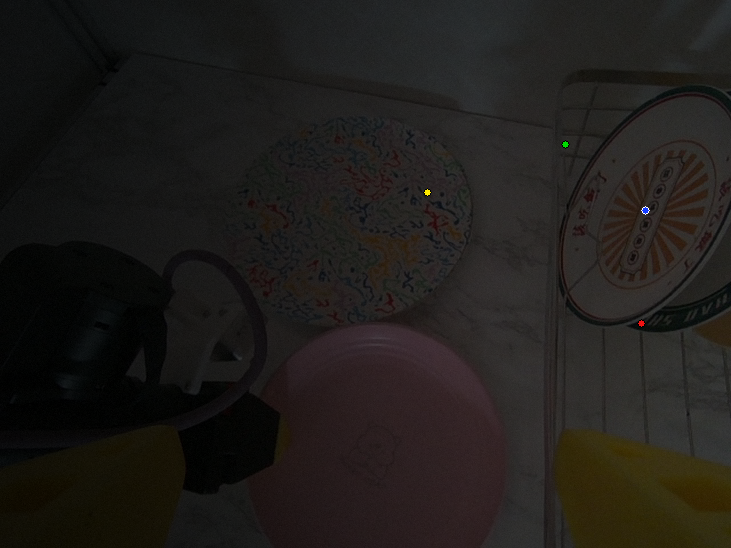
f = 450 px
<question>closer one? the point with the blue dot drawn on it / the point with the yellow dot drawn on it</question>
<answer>the point with the blue dot drawn on it</answer>
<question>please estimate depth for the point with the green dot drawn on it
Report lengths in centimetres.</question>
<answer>roughly 49.1 centimeters</answer>
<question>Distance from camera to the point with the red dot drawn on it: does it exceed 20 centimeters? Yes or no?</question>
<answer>yes</answer>
